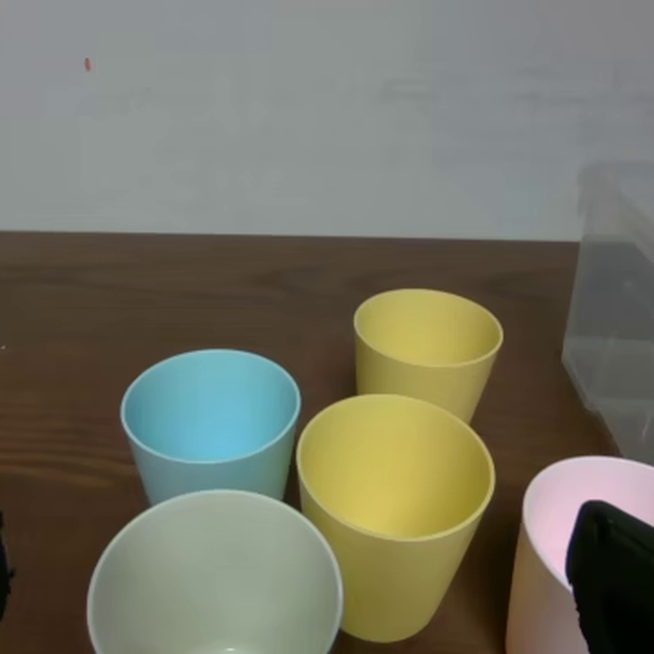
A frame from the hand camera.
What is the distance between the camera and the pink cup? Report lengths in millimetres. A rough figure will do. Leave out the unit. 226
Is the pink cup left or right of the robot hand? right
